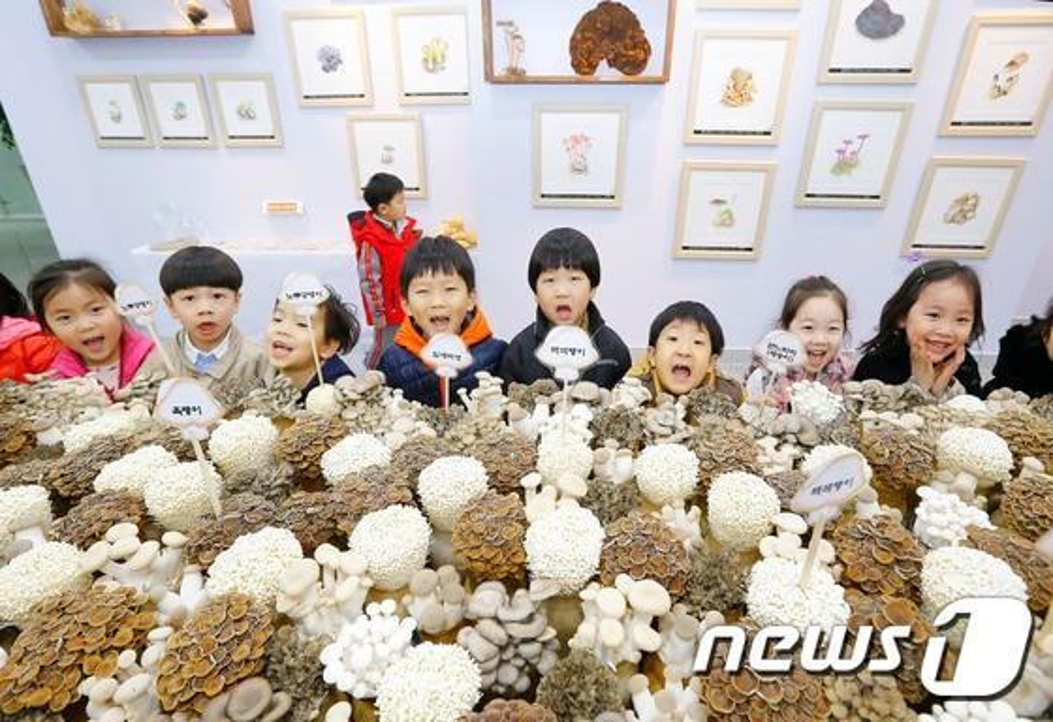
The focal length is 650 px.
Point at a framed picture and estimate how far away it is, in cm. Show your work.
Pixel: (961, 205)
Opposite edges: (905, 252), (1021, 158)
Span in the image = √((1021 - 905)² + (252 - 158)²) = 149 px
Real span ≈ 67.1 cm
Depth = focal length × real span / span in the image = 650 × 67.1 / 149 = 292.7 cm
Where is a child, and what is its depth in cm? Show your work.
Pixel: (382, 256)
Opposite edges: (375, 367), (384, 173)
Span in the image = √((384 - 375)² + (367 - 173)²) = 194 px
Real span ≈ 89.1 cm
Depth = focal length × real span / span in the image = 650 × 89.1 / 194 = 298.5 cm
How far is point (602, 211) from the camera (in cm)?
309.7
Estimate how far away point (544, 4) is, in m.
2.685
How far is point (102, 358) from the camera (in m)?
1.597
